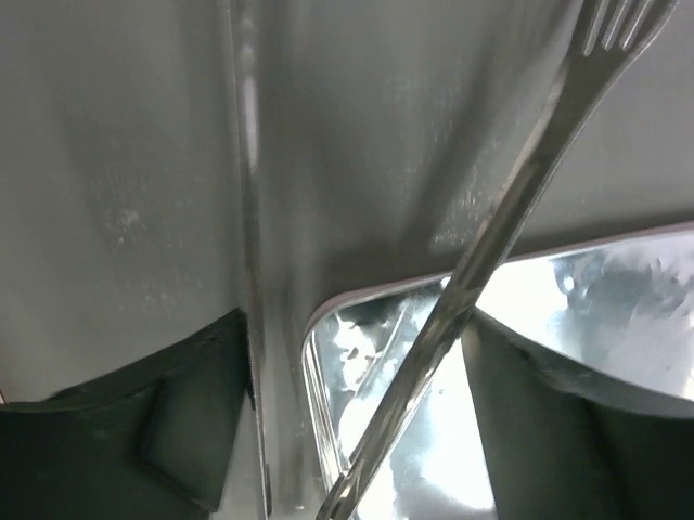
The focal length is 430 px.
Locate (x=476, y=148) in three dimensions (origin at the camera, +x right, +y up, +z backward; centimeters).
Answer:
(4.1, 3.7, -14.1)

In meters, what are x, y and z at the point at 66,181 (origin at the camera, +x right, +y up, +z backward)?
(-0.085, 0.024, -0.125)

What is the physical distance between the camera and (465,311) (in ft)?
0.468

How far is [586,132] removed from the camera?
14.4 cm

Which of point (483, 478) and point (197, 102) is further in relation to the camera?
point (483, 478)

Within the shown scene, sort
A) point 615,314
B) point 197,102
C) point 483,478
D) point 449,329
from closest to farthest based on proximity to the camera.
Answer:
point 197,102 < point 449,329 < point 615,314 < point 483,478

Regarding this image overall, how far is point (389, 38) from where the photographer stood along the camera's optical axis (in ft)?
0.407

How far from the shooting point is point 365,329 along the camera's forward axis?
0.527 feet

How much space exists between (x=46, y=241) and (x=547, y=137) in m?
0.163

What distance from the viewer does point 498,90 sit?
13.5cm

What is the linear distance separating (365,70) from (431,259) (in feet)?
0.221

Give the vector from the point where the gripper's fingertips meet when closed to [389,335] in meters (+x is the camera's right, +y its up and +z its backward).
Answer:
(0.013, -0.010, -0.014)

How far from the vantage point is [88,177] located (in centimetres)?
12.6

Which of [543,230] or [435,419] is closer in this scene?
[543,230]

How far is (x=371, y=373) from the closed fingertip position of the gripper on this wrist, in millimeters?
33

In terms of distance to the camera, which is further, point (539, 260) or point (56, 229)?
point (539, 260)

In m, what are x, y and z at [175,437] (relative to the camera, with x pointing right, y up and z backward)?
(-0.037, -0.037, -0.087)

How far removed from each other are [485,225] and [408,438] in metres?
0.102

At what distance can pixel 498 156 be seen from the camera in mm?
143

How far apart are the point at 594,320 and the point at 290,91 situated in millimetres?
149

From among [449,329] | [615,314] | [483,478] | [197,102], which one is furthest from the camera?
[483,478]

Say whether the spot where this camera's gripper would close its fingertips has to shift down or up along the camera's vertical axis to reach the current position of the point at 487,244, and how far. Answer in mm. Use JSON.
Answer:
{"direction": "up", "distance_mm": 25}

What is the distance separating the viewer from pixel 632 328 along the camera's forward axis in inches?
7.07

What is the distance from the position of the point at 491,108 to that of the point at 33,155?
140mm

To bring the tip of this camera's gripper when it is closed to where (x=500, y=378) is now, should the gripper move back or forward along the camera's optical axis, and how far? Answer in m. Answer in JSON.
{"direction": "back", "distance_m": 0.042}

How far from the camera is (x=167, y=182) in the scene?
0.130 m

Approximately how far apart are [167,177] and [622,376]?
0.205m
